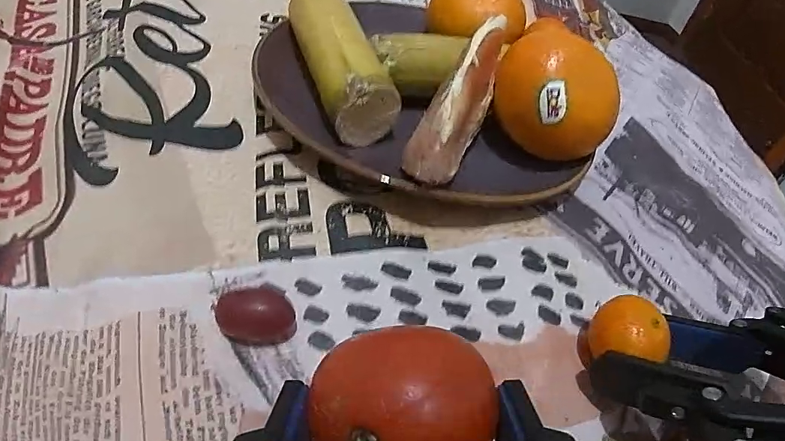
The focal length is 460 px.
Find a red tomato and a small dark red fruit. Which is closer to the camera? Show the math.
Red tomato: pixel (402, 401), depth ≈ 9.9 cm
Small dark red fruit: pixel (253, 317), depth ≈ 15.1 cm
Depths: 9.9 < 15.1
Closer to the camera: red tomato
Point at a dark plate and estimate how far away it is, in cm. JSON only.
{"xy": [498, 171], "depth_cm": 21.9}
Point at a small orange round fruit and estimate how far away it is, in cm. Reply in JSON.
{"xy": [465, 3], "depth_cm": 24.8}
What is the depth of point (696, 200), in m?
0.257
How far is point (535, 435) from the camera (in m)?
0.091
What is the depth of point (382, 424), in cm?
9.8
